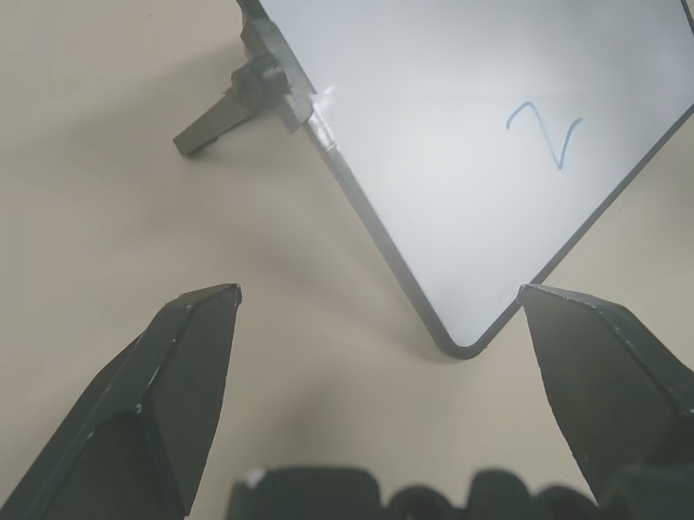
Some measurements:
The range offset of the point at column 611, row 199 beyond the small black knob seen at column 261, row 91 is 8.9cm.
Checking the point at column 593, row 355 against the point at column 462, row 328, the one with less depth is the point at column 593, row 355.
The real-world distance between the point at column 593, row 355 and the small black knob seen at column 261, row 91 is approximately 11.0cm.
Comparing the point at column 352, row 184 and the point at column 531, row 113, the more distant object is the point at column 531, row 113.
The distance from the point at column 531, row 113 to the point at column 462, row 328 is 10.5cm.
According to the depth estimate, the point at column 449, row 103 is 16.6cm from the camera.
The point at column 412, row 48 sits 15.9cm from the camera.
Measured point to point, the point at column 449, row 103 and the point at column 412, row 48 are 2.5cm apart.
